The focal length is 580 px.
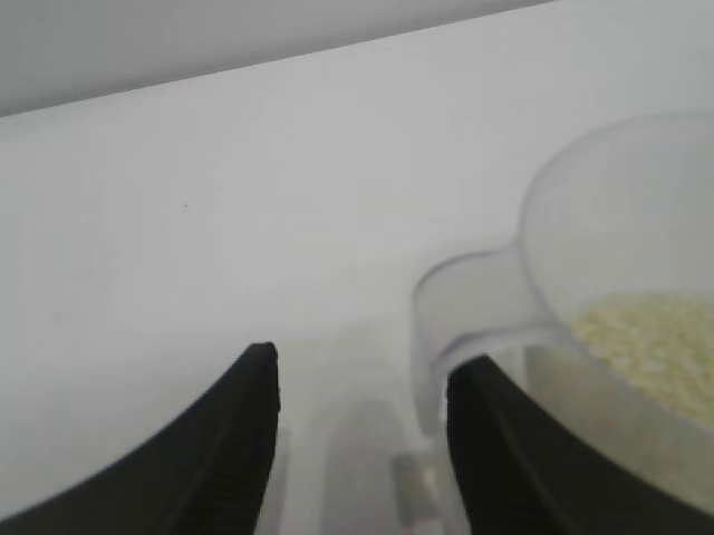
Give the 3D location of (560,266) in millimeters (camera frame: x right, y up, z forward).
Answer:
(67, -4, 201)

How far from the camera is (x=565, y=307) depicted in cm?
18.9

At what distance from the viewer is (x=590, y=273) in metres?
0.199

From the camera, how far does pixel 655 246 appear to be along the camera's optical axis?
0.671 ft

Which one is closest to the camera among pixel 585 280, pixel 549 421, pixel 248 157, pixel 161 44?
pixel 549 421

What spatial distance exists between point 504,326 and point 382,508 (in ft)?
0.225

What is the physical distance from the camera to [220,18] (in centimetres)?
31.9

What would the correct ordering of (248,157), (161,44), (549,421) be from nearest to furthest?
(549,421)
(248,157)
(161,44)

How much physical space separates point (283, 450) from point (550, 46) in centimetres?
24.7

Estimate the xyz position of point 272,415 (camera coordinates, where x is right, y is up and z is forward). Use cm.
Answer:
(-1.9, -3.2, 11.5)

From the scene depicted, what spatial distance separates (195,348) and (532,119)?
171mm

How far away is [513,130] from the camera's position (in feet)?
0.827

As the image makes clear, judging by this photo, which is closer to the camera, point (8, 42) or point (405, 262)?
point (405, 262)

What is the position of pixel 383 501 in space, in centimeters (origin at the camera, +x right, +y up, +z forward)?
(0.4, -6.2, 14.5)

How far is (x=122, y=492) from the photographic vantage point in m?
0.069

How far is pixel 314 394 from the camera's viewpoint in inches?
6.63

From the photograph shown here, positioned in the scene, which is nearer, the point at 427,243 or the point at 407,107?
the point at 427,243

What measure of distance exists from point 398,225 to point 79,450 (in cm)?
12.6

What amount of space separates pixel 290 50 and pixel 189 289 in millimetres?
190

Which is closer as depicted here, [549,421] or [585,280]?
[549,421]

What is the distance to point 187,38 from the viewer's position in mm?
323

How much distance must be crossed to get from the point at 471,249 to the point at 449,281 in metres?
0.017

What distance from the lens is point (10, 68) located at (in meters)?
0.316
